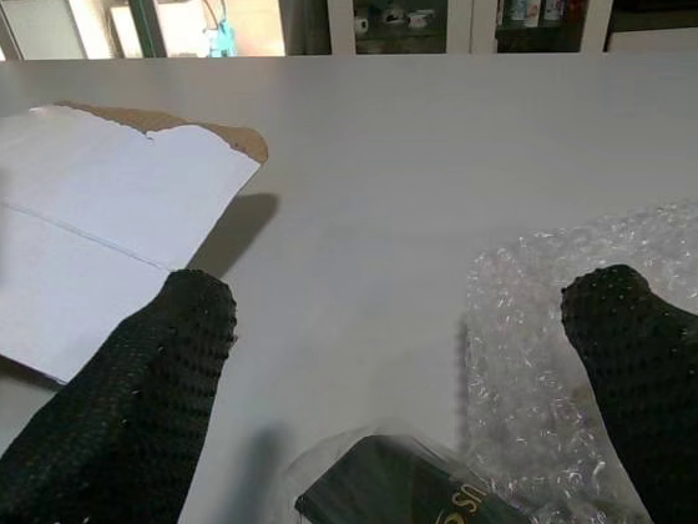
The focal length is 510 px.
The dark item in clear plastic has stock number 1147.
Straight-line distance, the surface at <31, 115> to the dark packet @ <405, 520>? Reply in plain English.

A string stretched from the surface at <31, 115> to the dark packet @ <405, 520> would measure 28.1 centimetres.

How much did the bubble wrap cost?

The photo can't tell me that.

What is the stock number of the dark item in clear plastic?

1147

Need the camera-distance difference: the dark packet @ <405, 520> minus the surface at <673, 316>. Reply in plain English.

From the viewpoint, the dark packet @ <405, 520> is farther than the surface at <673, 316> by approximately 2.1 centimetres.

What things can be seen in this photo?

A white sheet of cardboard with a torn brown edge, bubble wrap, a dark item in clear plastic, two black gripper fingers, a pale table, and cabinets in the background.

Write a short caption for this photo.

Two black textured gripper fingers reach over a pale table with packing materials on it.

